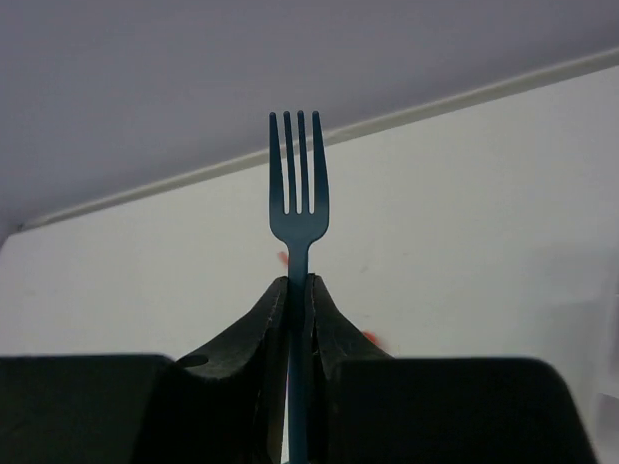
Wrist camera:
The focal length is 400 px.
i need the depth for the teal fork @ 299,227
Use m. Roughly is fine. around 0.14m
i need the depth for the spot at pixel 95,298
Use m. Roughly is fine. around 0.54m
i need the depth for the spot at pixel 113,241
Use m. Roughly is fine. around 0.60m
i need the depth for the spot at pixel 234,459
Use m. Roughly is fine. around 0.06m
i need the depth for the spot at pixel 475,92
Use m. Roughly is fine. around 0.48m
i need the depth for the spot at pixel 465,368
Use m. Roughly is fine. around 0.03m
